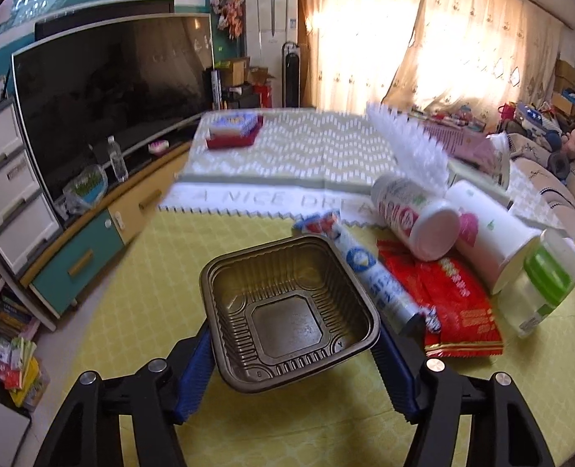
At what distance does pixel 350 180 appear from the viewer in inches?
10.90

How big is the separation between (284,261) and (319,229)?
6.5cm

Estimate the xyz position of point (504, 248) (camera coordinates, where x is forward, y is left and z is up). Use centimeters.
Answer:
(12.8, -14.8, -0.7)

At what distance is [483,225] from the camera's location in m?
0.147

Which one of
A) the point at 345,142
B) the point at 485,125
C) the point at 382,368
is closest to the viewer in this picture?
the point at 382,368

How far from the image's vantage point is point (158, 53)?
1.147m

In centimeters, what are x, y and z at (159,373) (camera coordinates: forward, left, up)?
(6.4, 4.1, -4.3)

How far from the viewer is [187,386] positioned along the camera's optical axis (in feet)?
0.216

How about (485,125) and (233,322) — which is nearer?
(233,322)

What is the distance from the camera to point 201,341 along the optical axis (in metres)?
0.087

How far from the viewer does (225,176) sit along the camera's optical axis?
285 mm

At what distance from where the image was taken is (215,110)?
1721mm

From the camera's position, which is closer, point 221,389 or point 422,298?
point 221,389

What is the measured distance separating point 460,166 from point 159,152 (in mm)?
1399

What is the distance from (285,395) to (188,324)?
0.242 feet

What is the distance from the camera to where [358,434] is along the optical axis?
0.310ft

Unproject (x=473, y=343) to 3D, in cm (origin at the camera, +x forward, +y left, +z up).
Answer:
(11.0, -10.9, -6.2)

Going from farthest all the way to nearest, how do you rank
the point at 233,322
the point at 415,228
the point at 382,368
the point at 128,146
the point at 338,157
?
1. the point at 128,146
2. the point at 338,157
3. the point at 415,228
4. the point at 233,322
5. the point at 382,368

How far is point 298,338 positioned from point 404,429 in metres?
0.079

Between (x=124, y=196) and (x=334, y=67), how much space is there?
240.6cm

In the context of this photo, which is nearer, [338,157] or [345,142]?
[338,157]

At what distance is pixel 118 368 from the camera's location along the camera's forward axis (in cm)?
11.6

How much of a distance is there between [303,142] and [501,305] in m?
0.320
